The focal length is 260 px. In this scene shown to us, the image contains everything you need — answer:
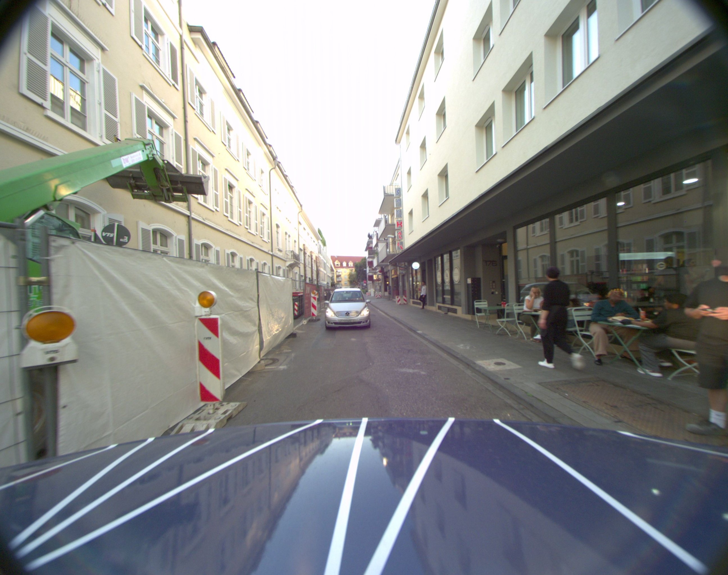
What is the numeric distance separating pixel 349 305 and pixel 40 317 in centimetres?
854

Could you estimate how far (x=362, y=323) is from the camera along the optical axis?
9.45 metres

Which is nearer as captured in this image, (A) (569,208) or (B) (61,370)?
(B) (61,370)

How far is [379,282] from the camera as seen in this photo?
43866 millimetres

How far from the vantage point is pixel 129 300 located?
2244mm

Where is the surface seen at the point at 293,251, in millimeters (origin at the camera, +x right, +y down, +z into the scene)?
(-8702, -4760, 31152)

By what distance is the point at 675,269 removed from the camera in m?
6.15

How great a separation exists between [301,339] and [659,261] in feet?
37.1

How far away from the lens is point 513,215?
24.0ft

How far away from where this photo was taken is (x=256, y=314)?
16.7 feet

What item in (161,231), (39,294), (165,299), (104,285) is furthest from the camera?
(161,231)

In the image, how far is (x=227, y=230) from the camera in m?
14.2

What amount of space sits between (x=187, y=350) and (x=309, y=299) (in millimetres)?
10631

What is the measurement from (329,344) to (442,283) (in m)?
7.95

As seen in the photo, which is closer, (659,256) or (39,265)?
(39,265)

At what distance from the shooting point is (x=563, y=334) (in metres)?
3.97

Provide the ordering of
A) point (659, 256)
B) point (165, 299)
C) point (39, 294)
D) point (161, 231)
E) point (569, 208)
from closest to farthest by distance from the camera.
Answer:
point (39, 294), point (165, 299), point (569, 208), point (659, 256), point (161, 231)

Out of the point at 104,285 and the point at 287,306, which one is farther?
the point at 287,306

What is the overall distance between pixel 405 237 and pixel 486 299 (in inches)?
468

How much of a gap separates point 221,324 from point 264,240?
1819 centimetres

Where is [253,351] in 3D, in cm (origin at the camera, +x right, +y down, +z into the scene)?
(-211, 115, 482)

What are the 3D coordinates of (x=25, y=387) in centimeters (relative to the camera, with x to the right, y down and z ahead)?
(-198, 56, 148)

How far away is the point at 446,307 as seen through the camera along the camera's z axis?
1304 centimetres
